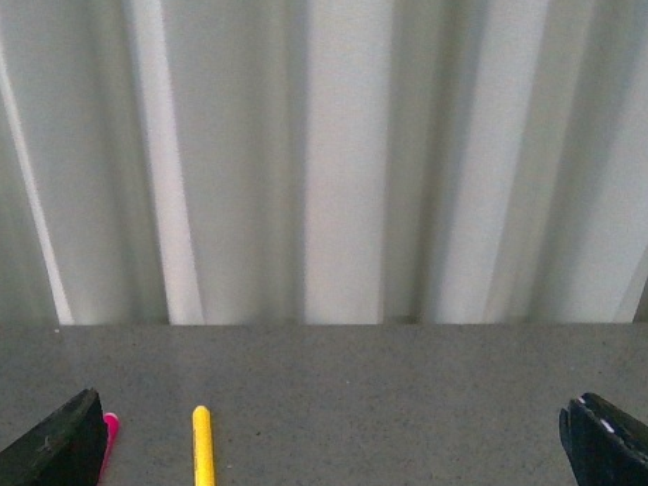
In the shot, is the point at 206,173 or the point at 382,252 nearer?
the point at 206,173

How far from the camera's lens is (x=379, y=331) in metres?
0.647

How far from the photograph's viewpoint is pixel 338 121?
0.560 metres

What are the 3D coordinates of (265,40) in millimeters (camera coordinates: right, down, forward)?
(-58, -199, 563)

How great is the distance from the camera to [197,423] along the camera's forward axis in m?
0.479

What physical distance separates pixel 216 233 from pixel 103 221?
0.132 metres

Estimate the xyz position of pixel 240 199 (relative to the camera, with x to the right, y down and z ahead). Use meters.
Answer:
(-0.093, -0.048, 0.617)

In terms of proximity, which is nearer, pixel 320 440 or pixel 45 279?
pixel 320 440

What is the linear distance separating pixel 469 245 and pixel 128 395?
39.4 cm

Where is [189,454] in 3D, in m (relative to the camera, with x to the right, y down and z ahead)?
(-0.114, 0.180, 0.458)

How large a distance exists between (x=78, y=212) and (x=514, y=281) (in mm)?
512

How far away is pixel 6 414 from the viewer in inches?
19.38

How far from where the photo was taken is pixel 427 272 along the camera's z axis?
2.290 ft

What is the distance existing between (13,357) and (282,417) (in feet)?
1.011

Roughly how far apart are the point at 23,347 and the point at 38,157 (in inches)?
8.35

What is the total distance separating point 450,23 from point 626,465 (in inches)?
21.96

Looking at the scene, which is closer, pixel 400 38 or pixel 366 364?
pixel 400 38

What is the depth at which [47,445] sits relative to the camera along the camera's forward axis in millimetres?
77

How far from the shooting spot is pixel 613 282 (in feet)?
2.202

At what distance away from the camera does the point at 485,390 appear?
1.820 ft

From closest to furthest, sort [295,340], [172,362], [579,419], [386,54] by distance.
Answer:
[579,419]
[386,54]
[172,362]
[295,340]

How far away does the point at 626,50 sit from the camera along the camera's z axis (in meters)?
0.573

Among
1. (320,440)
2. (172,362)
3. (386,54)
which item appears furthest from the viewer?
(172,362)
